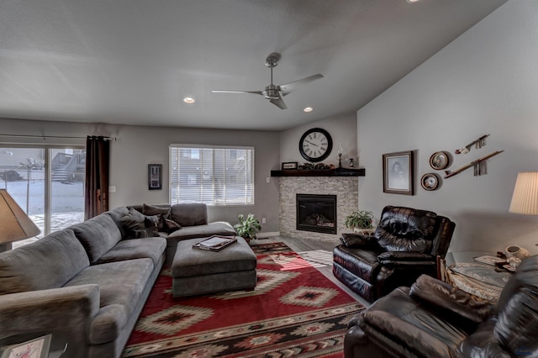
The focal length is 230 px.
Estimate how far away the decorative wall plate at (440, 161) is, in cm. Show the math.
Opposite edges: (429, 160), (449, 160)
True size ≈ 28.1 cm
Apparent size = 449 - 429 = 20 px
Distance from the camera = focal length × true size / apparent size = 230 × 28.1 / 20 = 323.1 cm
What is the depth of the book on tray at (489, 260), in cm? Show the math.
Opposite edges: (476, 256), (503, 263)
True size ≈ 25.7 cm
Apparent size = √((503 - 476)² + (263 - 256)²) = 28 px
Distance from the camera = focal length × true size / apparent size = 230 × 25.7 / 28 = 211.1 cm
